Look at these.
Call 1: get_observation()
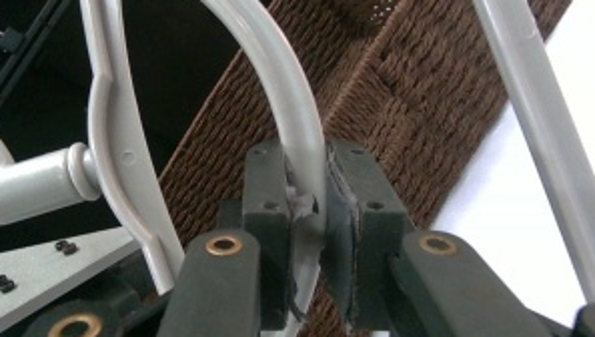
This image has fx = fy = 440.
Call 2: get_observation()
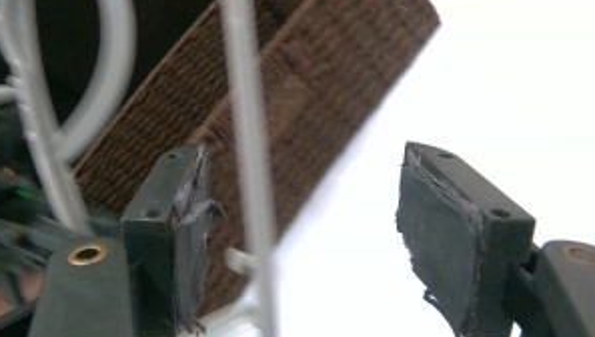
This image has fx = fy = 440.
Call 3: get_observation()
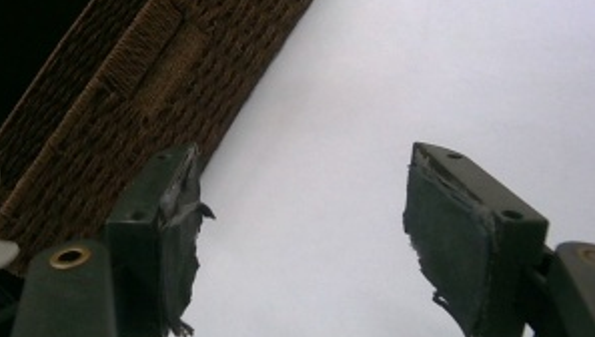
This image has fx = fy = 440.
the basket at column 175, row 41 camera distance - 0.332 m
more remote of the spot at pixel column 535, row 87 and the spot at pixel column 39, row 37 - the spot at pixel column 39, row 37
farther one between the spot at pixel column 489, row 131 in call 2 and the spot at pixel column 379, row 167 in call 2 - the spot at pixel column 379, row 167 in call 2
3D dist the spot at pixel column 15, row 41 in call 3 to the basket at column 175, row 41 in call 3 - 0.885 m
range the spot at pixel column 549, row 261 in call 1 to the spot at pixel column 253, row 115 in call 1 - 0.337 m
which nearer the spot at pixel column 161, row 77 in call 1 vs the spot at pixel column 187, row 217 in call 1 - the spot at pixel column 187, row 217 in call 1
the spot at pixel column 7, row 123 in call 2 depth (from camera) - 0.225 m
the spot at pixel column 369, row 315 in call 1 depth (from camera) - 0.081 m
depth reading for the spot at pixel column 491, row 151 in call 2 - 0.298 m
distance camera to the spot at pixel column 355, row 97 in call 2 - 0.382 m
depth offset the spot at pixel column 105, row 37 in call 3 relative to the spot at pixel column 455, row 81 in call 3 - 0.272 m
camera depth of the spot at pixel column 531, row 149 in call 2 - 0.280 m
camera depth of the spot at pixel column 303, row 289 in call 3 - 0.252 m
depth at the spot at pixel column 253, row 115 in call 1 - 0.502 m
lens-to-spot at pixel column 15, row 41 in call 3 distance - 0.974 m
